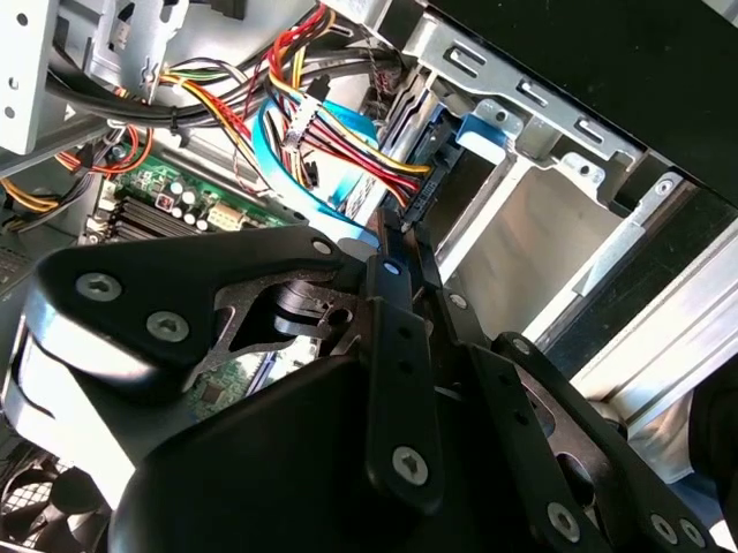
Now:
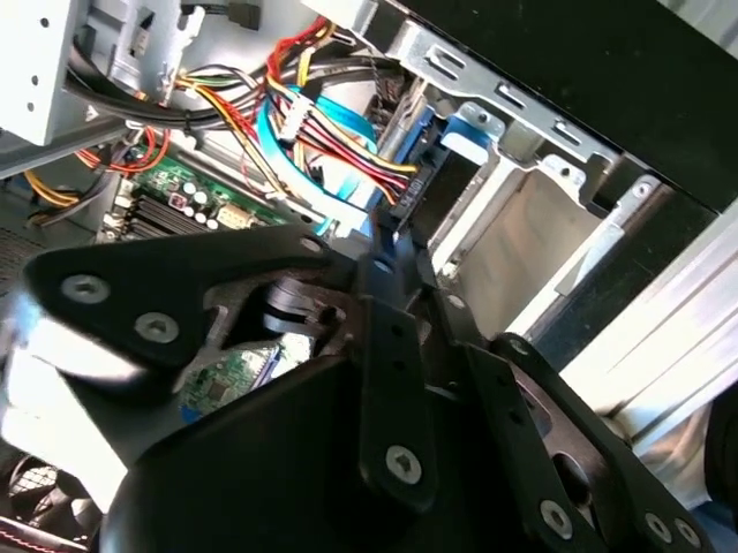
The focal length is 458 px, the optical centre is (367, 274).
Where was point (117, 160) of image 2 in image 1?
[97, 161]
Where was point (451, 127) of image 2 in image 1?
[466, 125]
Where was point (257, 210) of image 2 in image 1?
[249, 208]
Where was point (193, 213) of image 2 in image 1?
[181, 214]
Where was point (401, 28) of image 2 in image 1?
[419, 22]
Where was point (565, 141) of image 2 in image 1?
[587, 138]
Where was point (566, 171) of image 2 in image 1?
[585, 169]
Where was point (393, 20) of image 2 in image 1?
[411, 14]
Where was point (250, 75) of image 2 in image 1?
[238, 68]
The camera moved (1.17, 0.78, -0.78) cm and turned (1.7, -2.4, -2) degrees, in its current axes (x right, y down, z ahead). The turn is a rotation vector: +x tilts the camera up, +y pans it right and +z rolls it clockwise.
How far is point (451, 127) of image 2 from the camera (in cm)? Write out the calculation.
Match in image 1: (466, 125)
Lens distortion: small
Corrected for the turn = (466, 125) rotated by (-1.7, 2.4, 2) degrees = (490, 142)
Parallax in x = 490 - 451 = 39 px
Pixels from centre = 490 - 367 = 123 px
Depth = (focal length * move right - pixels from centre * move ahead) / parallax = (458 * 1.17 - 123 * (-0.78)) / 39 = (535.86 - (-95.94)) / 39 = 631.8 / 39 = 16.2 cm
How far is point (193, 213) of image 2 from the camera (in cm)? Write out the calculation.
Match in image 1: (181, 214)
Lens distortion: small
Corrected for the turn = (181, 214) rotated by (-1.7, 2.4, 2) degrees = (206, 223)
Parallax in x = 206 - 193 = 13 px
Pixels from centre = 206 - 367 = -161 px
Depth = (focal length * move right - pixels from centre * move ahead) / parallax = (458 * 1.17 - (-161) * (-0.78)) / 13 = (535.86 - 125.58) / 13 = 410.28 / 13 = 31.6 cm
